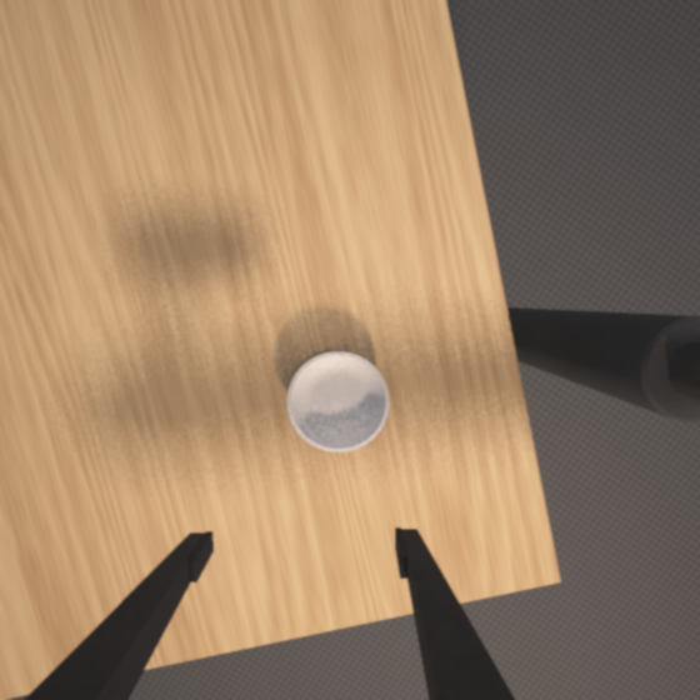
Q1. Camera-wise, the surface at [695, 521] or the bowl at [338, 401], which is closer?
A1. bowl at [338, 401]

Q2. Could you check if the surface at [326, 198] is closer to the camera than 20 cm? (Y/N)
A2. N

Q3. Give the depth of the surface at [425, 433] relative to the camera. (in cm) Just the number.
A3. 42.7

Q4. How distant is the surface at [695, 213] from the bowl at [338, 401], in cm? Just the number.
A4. 130.4

